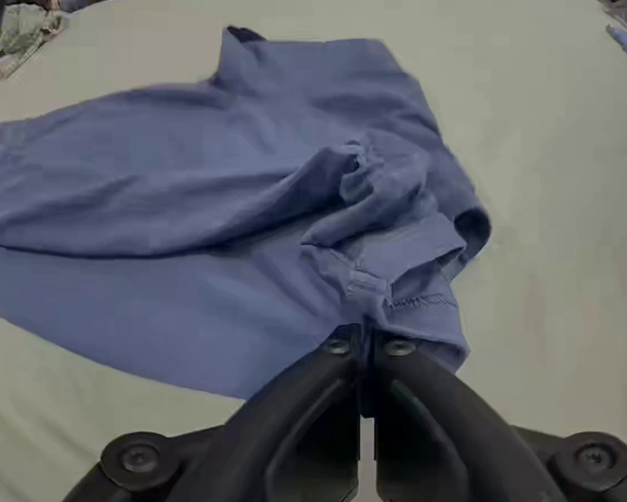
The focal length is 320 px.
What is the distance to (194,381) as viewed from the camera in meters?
0.168

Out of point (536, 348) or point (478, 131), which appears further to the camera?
point (478, 131)

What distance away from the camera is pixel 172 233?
0.202 meters

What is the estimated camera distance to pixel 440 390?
0.235 feet

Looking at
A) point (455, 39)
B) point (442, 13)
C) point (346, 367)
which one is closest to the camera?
point (346, 367)

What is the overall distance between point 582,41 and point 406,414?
0.570m

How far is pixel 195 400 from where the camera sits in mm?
165

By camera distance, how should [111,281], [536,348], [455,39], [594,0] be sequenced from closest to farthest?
[536,348], [111,281], [455,39], [594,0]

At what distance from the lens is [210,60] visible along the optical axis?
1.092ft

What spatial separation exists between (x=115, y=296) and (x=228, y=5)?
0.512 meters

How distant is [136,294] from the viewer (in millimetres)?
191

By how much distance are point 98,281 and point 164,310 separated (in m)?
0.064

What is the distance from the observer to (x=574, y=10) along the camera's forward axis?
13.95 inches

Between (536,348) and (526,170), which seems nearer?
(536,348)

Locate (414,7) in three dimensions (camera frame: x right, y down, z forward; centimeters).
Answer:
(13.9, -35.4, 35.6)

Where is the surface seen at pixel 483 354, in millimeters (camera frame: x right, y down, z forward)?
(91, 62, 157)

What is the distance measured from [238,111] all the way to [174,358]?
194 millimetres

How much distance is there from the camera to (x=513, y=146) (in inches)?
8.48

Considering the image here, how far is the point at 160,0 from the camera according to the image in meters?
0.552

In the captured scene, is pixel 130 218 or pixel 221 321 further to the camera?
pixel 130 218

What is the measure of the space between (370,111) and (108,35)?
631mm

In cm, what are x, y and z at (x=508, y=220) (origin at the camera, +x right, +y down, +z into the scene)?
(13.1, -1.6, 18.8)

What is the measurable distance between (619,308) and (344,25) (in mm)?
423
